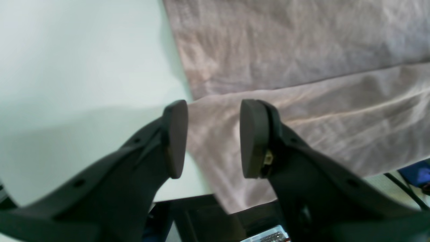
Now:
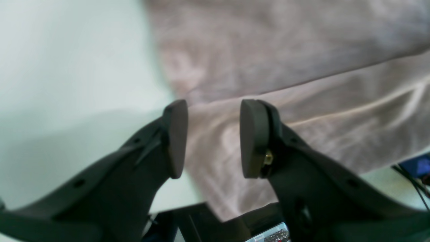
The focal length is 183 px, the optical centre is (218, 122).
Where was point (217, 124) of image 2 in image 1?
[230, 116]
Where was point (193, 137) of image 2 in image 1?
[205, 126]
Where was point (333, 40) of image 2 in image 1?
[347, 40]
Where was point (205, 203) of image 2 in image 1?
[212, 194]
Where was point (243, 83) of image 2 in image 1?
[258, 77]
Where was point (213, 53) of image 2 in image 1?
[231, 47]
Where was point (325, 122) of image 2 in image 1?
[334, 121]
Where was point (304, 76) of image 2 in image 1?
[317, 74]
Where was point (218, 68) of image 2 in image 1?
[235, 62]
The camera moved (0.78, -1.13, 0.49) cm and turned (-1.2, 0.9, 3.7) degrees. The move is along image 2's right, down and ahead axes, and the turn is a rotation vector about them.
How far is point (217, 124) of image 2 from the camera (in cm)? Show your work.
In image 1: (230, 116)
Lens distortion: small
With the camera's turn undone = (230, 116) rotated by (1.2, -0.9, -3.7) degrees = (227, 112)
Parallax in y = 112 - 124 = -12 px
Pixels from centre = 112 - 122 = -10 px
Depth = (focal length · move down - pixels from centre · move ahead) / parallax = (183 · (-1.13) - (-10) · 0.49) / (-12) = (-206.79 - (-4.9)) / (-12) = -201.89 / (-12) = 16.8 cm
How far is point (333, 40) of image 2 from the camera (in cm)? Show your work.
In image 1: (347, 40)
Lens distortion: small
With the camera's turn undone = (347, 40) rotated by (1.2, -0.9, -3.7) degrees = (338, 28)
Parallax in y = 28 - 40 = -12 px
Pixels from centre = 28 - 122 = -94 px
Depth = (focal length · move down - pixels from centre · move ahead) / parallax = (183 · (-1.13) - (-94) · 0.49) / (-12) = (-206.79 - (-46.06)) / (-12) = -160.73 / (-12) = 13.4 cm
